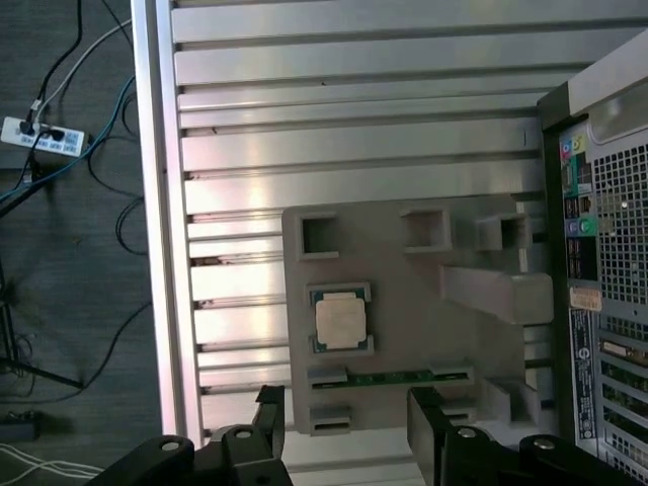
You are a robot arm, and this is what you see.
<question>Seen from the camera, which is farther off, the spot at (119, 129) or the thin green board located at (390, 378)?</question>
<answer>the spot at (119, 129)</answer>
